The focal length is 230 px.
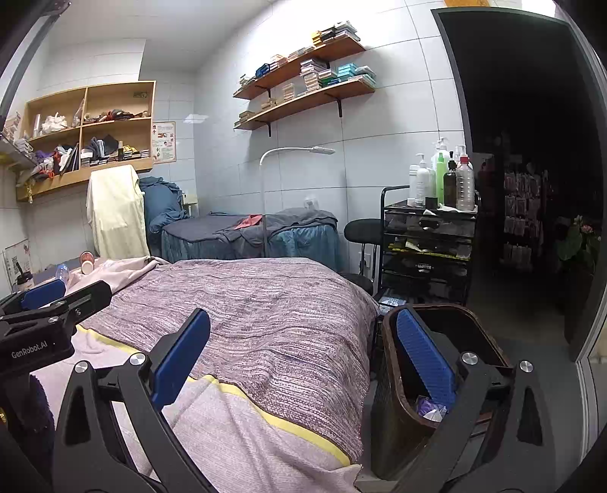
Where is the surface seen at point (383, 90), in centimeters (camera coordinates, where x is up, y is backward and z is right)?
(88.4, -106.5, 44.8)

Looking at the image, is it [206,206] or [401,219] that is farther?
[206,206]

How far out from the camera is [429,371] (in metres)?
0.070

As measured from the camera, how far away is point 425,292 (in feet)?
2.449

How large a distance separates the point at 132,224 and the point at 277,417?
172.6 cm

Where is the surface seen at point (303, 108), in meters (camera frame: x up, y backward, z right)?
(0.943, -1.411, -0.008)

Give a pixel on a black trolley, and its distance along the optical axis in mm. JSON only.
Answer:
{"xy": [429, 243], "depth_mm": 696}

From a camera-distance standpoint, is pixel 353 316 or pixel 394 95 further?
pixel 394 95

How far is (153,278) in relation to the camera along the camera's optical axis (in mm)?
639

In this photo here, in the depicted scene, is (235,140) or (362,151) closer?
(362,151)

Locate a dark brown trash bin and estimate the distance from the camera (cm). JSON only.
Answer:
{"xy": [387, 341], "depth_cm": 35.1}

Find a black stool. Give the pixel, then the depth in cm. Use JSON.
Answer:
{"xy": [364, 230], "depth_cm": 116.3}

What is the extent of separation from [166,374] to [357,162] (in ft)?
4.625

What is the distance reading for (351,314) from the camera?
37.3 cm

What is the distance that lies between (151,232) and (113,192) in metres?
0.710

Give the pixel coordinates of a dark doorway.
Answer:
(531,190)

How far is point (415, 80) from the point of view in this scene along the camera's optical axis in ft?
3.021

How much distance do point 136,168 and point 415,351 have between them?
222.7 cm

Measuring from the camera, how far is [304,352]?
26.7 cm

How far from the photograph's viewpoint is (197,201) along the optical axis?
2.872m

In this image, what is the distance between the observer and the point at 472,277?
2.074 feet
